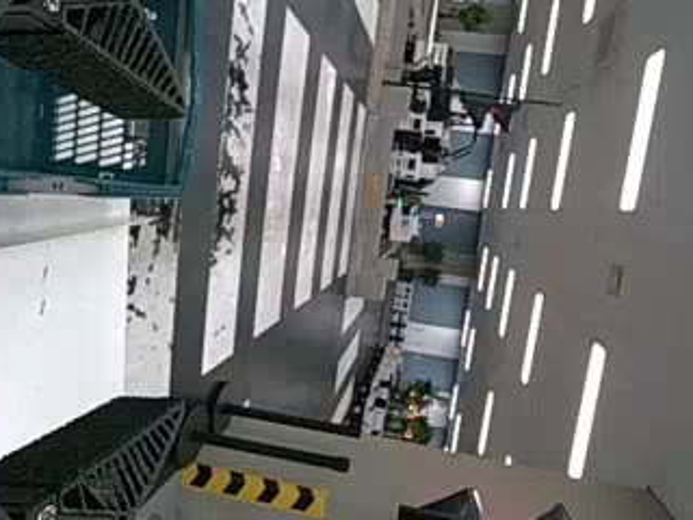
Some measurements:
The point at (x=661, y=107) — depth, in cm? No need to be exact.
approx. 341 cm

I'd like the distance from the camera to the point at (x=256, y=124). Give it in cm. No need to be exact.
approx. 282 cm

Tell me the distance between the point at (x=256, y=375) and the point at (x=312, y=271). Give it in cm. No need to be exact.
approx. 145 cm

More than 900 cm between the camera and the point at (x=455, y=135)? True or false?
true

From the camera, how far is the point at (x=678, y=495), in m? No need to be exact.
approx. 2.51 m

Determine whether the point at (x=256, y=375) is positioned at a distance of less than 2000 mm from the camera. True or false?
false

